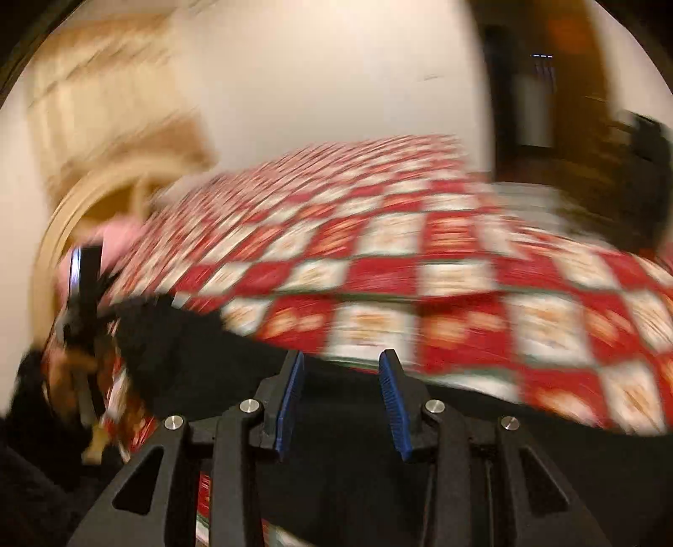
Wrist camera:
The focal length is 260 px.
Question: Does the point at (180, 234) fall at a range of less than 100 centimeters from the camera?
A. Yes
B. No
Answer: A. Yes

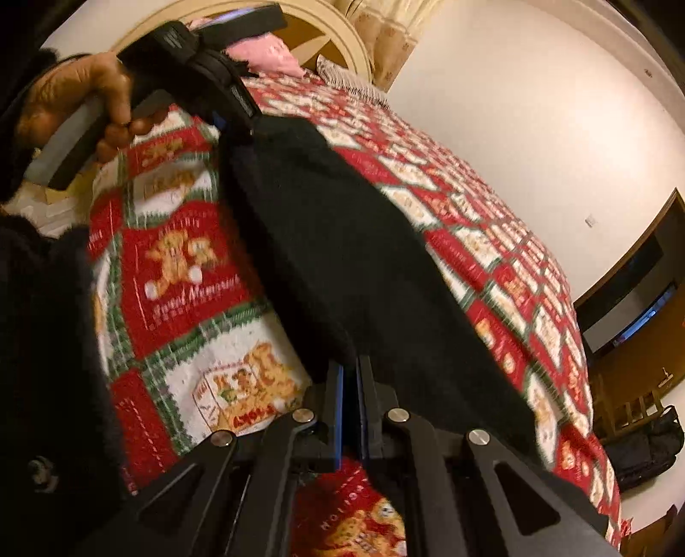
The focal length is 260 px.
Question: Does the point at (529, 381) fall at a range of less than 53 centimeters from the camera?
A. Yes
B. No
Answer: A. Yes

